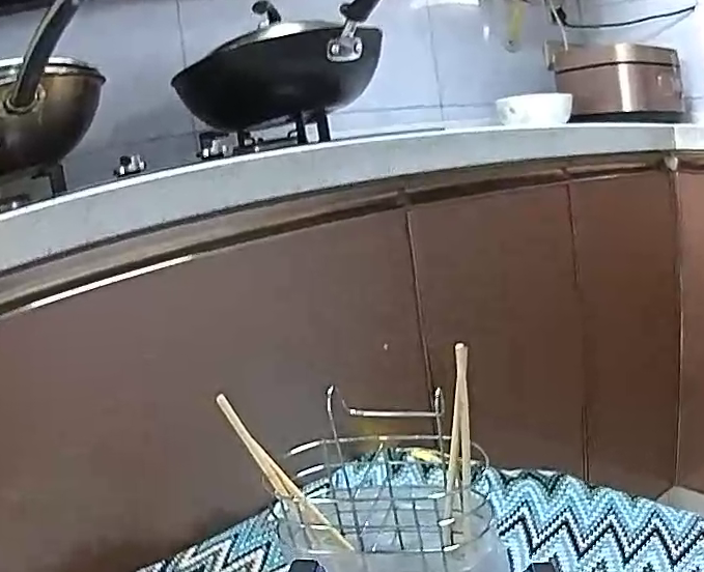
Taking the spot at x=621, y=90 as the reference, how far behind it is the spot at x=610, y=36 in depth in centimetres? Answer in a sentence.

The depth of the spot at x=610, y=36 exceeds that of the spot at x=621, y=90 by 25.1 cm.

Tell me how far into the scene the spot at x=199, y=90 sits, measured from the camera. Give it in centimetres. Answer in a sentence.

Seen from the camera, the spot at x=199, y=90 lies at a depth of 87.8 cm.

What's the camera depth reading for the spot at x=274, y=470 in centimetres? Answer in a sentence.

The camera's distance to the spot at x=274, y=470 comes out to 40.7 cm.

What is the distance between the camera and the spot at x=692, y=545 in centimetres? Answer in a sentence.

The estimated depth of the spot at x=692, y=545 from the camera is 42.9 cm.

